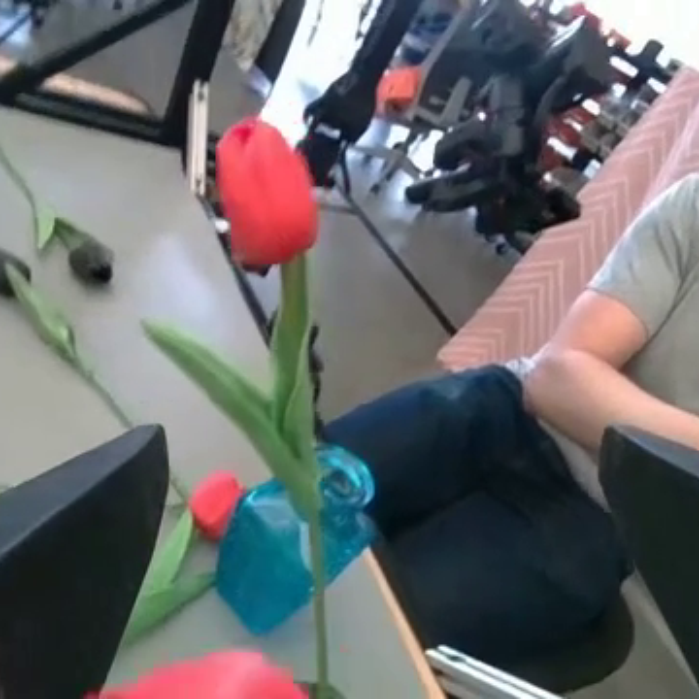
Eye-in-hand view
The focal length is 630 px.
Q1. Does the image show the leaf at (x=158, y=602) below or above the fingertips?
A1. Below

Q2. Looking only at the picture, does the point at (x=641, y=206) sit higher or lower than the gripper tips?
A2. Higher

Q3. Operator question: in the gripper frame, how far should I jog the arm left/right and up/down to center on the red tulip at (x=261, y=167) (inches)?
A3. Left: 1.3 inches, then up: 1.7 inches

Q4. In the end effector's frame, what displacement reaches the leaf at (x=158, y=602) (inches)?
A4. Left: 4.4 inches, then down: 8.3 inches, then forward: 8.0 inches

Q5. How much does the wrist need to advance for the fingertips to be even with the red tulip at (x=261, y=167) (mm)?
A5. Approx. 113 millimeters

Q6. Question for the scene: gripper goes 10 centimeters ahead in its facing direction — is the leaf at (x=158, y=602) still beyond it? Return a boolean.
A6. True

